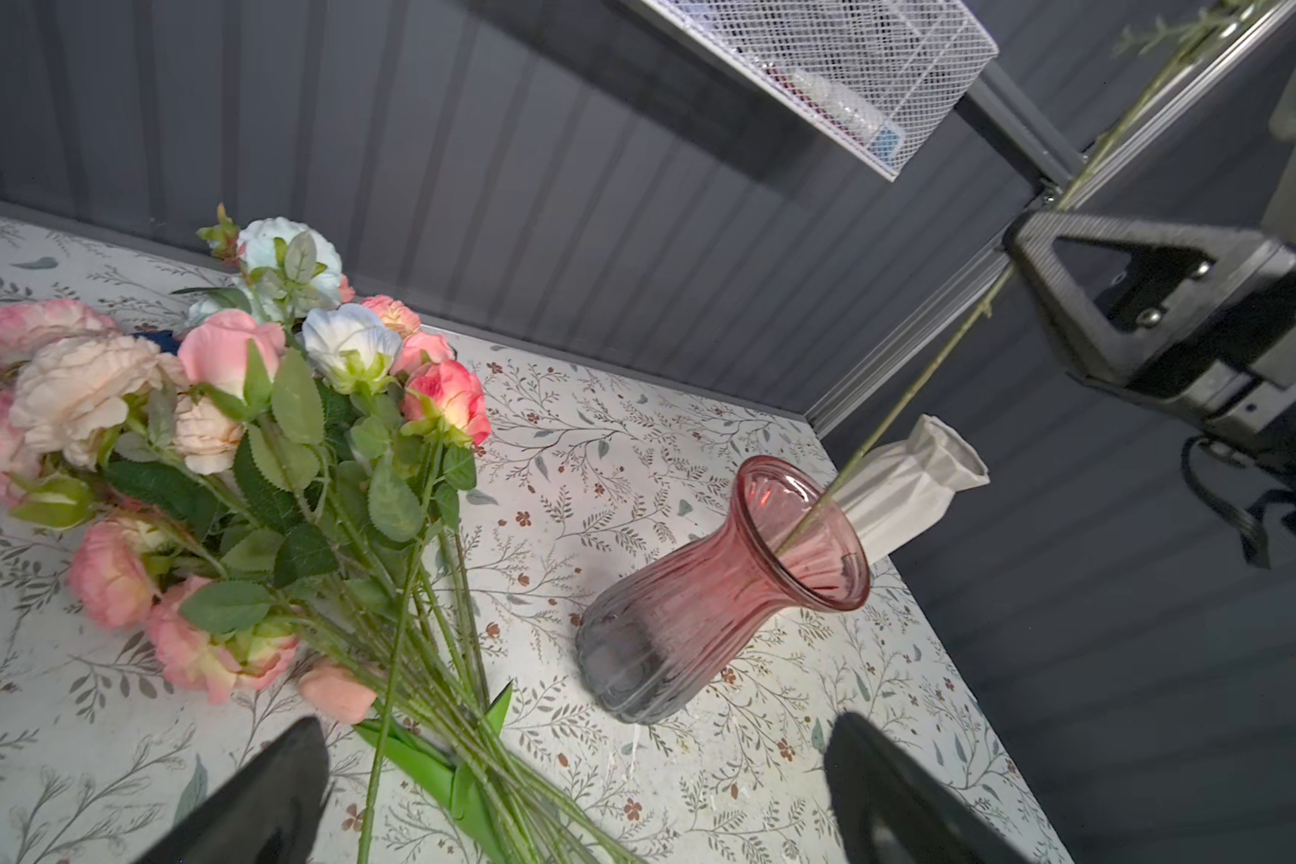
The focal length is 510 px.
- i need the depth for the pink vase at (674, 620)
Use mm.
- 341 mm
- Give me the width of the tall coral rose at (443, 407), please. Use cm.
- 6.9 cm
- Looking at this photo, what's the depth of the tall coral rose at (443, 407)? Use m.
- 0.410 m
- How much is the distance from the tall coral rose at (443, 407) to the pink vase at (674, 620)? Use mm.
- 233 mm
